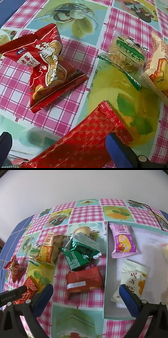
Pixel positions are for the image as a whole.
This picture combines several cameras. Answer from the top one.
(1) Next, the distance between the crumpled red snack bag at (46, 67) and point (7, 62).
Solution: 0.075 meters
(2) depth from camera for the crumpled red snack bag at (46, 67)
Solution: 0.111 meters
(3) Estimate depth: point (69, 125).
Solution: 0.125 meters
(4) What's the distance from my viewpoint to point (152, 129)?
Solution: 0.138 meters
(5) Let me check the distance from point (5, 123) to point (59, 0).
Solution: 0.234 meters
